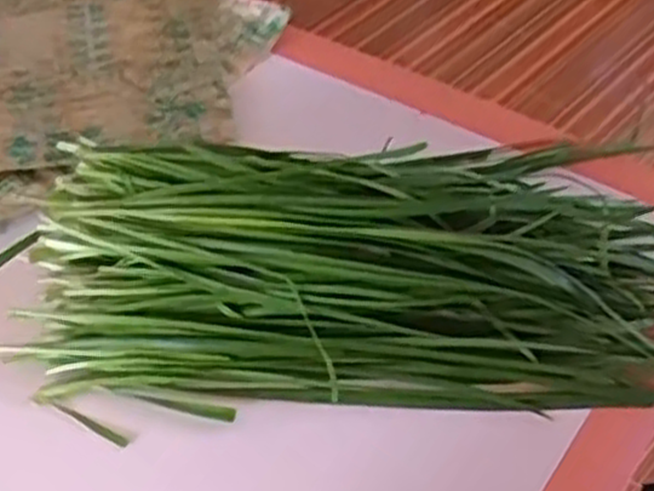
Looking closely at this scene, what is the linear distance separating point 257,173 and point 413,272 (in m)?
0.105

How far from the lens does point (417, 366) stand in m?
0.477

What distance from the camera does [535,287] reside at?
48.0 centimetres

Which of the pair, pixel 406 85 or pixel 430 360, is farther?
pixel 406 85

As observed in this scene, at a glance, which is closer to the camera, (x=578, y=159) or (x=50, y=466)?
(x=50, y=466)

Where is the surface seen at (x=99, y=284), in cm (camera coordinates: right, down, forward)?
(-12.3, 2.1, 50.3)

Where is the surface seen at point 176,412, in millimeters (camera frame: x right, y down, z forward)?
(-79, 88, 481)

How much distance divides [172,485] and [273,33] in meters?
0.352

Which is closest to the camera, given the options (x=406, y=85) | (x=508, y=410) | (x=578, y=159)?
(x=508, y=410)

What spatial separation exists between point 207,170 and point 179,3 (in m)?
0.269

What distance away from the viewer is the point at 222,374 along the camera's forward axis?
48.7 cm

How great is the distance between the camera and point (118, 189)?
50.6 centimetres

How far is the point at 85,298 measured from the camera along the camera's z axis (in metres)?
0.504

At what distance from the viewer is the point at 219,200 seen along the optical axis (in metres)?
0.497

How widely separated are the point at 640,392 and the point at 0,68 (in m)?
0.493

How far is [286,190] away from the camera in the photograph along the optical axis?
50.0 cm

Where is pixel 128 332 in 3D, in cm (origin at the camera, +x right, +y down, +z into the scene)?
(-10.6, 4.7, 49.5)

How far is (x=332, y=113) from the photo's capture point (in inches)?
25.41

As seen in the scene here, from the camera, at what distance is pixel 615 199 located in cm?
55.0

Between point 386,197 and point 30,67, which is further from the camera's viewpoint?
point 30,67

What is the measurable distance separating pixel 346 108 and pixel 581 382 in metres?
0.271

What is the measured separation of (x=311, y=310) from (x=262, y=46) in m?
0.269

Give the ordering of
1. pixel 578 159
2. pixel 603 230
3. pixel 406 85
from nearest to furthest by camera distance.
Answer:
pixel 603 230 → pixel 578 159 → pixel 406 85
